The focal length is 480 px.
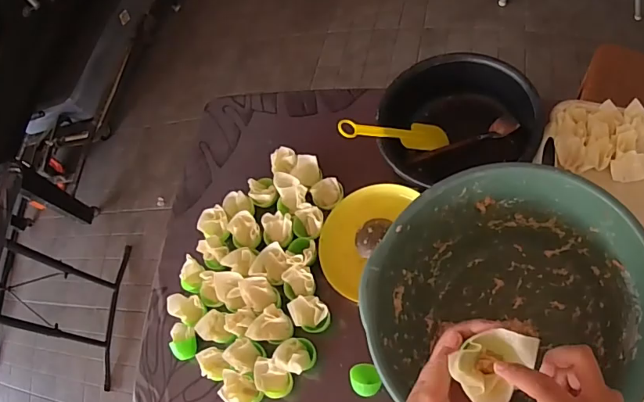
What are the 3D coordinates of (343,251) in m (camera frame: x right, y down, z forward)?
(0.032, 0.073, 0.704)

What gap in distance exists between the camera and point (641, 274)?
0.47 metres

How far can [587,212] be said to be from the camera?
0.53 m

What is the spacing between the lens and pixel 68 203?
1.97 m

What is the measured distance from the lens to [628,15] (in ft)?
5.37

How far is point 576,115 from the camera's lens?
26.26 inches

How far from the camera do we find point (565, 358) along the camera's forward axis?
0.28 metres

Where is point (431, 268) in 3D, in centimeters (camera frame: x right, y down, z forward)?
(14.7, 9.1, 63.4)

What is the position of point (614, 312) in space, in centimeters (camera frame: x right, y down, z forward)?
(37.5, 13.4, 52.5)

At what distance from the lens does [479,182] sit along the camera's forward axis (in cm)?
56.9

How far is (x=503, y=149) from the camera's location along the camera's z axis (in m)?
0.72

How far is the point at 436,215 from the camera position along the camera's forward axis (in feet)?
1.92
